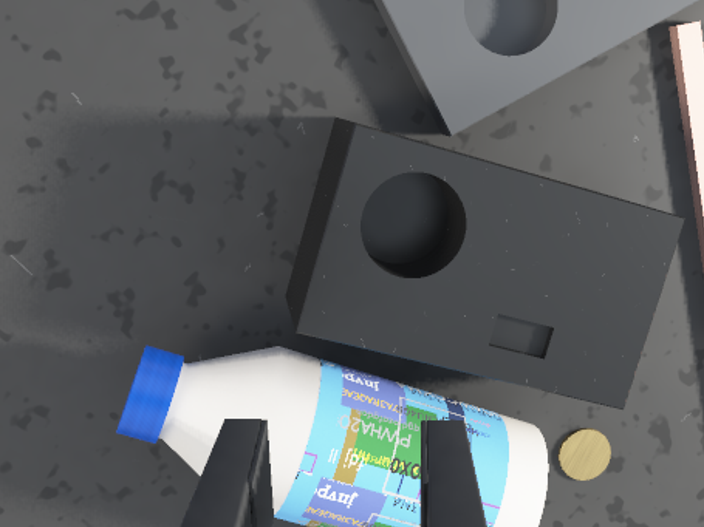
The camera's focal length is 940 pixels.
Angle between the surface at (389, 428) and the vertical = 49 degrees
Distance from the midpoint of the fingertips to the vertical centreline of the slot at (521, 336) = 7.7 centimeters
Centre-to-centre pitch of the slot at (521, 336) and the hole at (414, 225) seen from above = 5.2 centimeters
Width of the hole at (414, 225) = 3.4 centimeters
